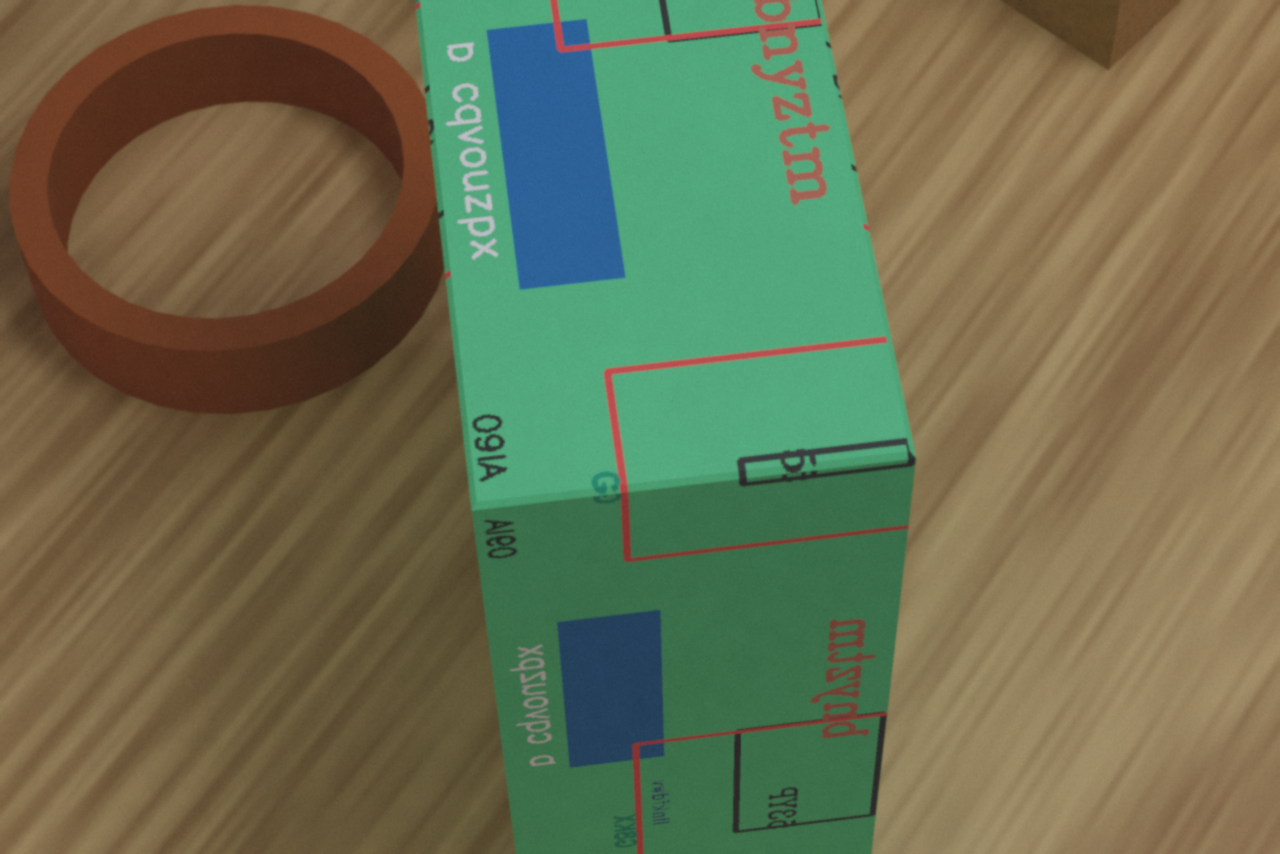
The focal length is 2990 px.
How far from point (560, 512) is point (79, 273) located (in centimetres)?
24.9

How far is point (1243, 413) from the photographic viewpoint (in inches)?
24.74

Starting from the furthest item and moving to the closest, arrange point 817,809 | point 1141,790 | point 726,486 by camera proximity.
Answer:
point 1141,790
point 817,809
point 726,486

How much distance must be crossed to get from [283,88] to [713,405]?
0.29 m

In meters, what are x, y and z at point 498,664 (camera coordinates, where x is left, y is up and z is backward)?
(0.021, -0.035, -0.437)

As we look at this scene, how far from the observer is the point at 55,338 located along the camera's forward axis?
64.4cm

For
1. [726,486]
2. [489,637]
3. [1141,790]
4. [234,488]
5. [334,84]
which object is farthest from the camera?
[334,84]

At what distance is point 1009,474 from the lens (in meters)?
0.62

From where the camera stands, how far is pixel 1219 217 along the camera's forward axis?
0.66 meters

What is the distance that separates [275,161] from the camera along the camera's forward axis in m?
0.67

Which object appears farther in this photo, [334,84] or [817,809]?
[334,84]

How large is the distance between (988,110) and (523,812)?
25.4cm

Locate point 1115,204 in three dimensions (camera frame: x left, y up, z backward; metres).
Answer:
(-0.105, 0.049, -0.658)

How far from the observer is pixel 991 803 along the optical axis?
581mm

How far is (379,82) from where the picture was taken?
649 millimetres

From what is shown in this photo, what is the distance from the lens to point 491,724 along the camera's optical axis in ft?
1.94

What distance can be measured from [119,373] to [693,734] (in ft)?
0.69

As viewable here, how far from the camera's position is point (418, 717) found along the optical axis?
23.37 inches

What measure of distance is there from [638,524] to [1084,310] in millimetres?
257

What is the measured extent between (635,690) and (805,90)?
93 mm

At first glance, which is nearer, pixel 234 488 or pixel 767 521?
pixel 767 521

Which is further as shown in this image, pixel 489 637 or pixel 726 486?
pixel 489 637

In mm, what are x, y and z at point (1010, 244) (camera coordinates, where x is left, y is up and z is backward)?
(-81, 40, -653)
